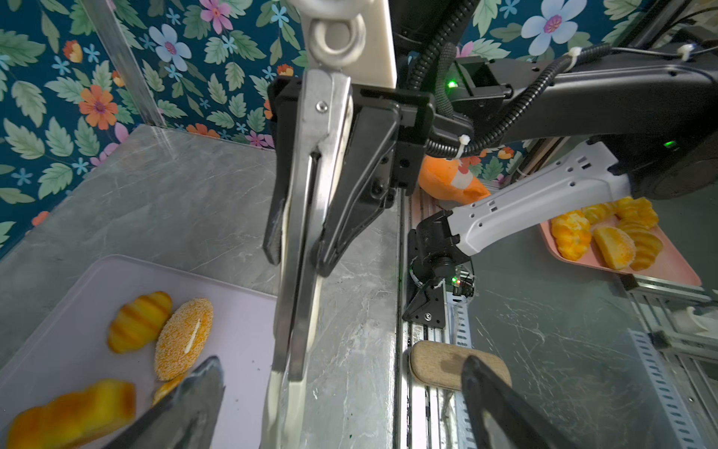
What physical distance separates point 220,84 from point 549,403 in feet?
3.007

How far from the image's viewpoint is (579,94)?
0.210 m

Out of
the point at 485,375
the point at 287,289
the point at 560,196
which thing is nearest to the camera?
the point at 485,375

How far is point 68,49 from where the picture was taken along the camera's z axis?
494mm

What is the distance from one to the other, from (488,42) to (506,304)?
495mm

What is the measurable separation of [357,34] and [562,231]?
0.709 m

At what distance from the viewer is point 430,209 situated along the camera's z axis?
24.92 inches

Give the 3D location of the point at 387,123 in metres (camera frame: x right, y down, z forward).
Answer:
(0.020, -0.046, 0.121)

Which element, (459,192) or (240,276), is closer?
(240,276)

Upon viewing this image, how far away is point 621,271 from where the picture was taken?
1.926 ft

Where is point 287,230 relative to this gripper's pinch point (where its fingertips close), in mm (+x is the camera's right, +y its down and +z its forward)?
(-26, -49, 16)

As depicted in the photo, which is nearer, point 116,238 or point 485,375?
point 485,375

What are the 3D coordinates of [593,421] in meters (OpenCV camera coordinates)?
(0.415, 0.307, 0.420)

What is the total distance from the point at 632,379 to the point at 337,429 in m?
0.558

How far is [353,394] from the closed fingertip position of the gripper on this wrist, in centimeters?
35.9

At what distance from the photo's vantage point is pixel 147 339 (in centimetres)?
38.3

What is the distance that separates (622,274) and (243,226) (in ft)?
2.914

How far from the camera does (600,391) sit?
1.469 ft

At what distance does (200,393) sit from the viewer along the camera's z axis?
8.0 centimetres

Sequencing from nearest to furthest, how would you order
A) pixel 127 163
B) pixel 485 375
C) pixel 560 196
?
pixel 485 375, pixel 560 196, pixel 127 163

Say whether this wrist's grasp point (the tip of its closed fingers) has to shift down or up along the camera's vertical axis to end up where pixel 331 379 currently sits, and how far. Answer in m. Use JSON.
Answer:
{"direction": "down", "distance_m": 0.180}

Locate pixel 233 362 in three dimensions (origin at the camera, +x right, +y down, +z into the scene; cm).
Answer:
(-17.8, 20.1, 39.6)

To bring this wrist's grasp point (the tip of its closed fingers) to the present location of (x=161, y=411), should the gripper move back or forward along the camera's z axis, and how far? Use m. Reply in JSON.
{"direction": "back", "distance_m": 0.026}

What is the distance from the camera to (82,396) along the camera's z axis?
29.7 cm

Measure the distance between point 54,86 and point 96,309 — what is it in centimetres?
42.0

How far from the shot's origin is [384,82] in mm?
130

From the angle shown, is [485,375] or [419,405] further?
[419,405]
